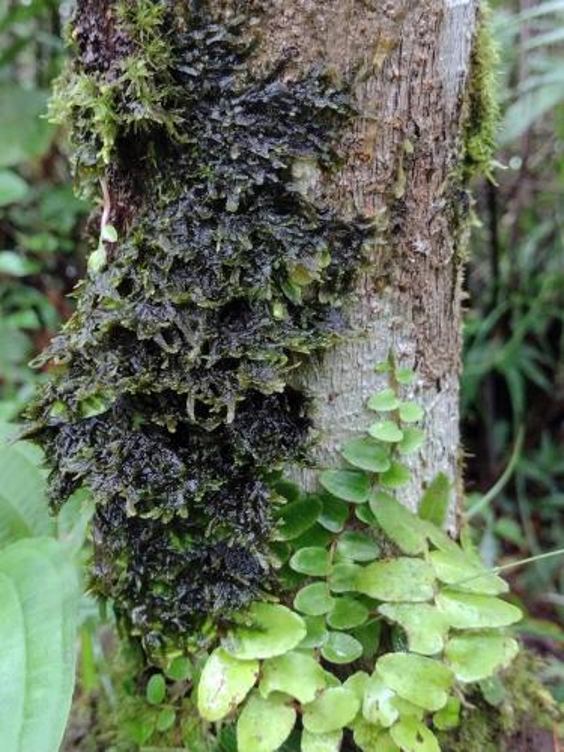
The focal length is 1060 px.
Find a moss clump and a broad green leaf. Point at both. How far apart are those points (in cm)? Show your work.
Moss clump: at (482, 104), depth ≈ 40.5 cm
Broad green leaf: at (476, 609), depth ≈ 37.2 cm
Difference in the image plane ≈ 18.6 cm
Depth difference = 40.5 − 37.2 = 3.3 cm
Straight-line distance = √(difference in the image plane² + depth difference²) = √(18.6² + 3.3²) = 18.9 cm
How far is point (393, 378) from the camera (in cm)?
40.1
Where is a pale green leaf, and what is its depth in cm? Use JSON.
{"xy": [224, 685], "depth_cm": 35.7}
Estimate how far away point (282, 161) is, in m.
0.36
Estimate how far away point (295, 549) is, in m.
0.39
